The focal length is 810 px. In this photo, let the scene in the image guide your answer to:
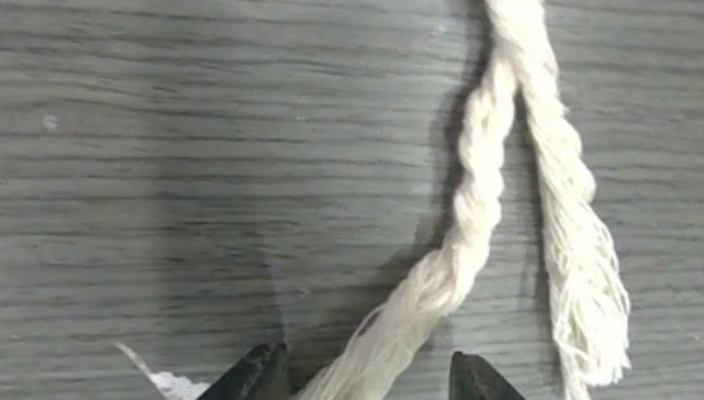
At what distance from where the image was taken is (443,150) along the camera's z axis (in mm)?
145

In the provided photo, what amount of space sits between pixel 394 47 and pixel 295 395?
6.7 centimetres

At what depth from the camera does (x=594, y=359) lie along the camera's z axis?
16.1 cm

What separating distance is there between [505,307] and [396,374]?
0.083 ft

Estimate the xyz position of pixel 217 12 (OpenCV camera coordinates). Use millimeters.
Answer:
(-21, -29, 128)

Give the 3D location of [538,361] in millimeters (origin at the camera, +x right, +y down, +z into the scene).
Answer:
(39, 34, 166)

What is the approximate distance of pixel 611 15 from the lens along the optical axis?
5.69 inches

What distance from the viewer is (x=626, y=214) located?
159 mm

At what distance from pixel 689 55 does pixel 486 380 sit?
0.08 metres

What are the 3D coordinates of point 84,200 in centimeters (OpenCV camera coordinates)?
(-4.3, 0.0, 13.3)

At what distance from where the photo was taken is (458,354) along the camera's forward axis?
144mm

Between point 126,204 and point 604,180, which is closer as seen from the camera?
point 126,204

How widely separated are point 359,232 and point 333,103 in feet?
0.08

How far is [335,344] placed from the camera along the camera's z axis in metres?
0.15

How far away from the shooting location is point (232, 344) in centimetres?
14.7

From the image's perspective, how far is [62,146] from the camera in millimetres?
129

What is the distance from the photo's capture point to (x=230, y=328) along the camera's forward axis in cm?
14.6

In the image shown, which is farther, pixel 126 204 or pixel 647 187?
pixel 647 187

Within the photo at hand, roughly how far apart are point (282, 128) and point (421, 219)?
0.03m

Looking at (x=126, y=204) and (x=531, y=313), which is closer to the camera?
(x=126, y=204)
